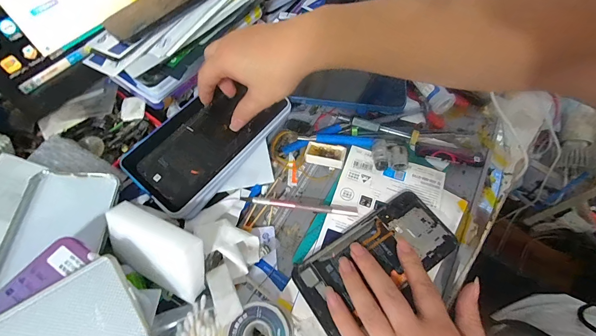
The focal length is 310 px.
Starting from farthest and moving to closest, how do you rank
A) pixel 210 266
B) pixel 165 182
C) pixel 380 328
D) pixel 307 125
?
pixel 307 125
pixel 165 182
pixel 210 266
pixel 380 328

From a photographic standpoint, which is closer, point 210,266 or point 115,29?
point 210,266

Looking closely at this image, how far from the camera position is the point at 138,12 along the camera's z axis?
39.1 cm

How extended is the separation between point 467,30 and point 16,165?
43.5 centimetres

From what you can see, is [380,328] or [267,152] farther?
[267,152]

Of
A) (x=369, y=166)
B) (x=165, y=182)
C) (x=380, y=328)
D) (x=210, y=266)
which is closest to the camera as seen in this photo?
(x=380, y=328)

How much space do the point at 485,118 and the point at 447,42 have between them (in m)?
0.217

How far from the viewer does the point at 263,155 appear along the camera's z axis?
36.9cm

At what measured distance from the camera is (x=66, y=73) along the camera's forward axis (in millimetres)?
363

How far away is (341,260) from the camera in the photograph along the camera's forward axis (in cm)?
30.0

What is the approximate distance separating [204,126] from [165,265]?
0.165 m

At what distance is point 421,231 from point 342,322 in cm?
12.4

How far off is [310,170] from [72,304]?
10.15 inches

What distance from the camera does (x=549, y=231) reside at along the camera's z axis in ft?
2.685

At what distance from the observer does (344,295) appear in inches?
11.24

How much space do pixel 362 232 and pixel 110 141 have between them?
0.304m

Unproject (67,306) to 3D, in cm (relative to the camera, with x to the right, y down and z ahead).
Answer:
(-17.3, 10.4, 23.0)

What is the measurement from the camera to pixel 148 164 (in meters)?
0.343

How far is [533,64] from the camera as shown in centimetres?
24.6

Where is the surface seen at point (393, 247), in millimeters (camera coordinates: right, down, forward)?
(97, 80, 311)

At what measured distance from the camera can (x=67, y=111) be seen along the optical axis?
365mm

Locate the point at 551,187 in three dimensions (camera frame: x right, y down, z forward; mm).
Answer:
(467, 36, 565)

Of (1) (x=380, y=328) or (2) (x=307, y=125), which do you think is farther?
(2) (x=307, y=125)
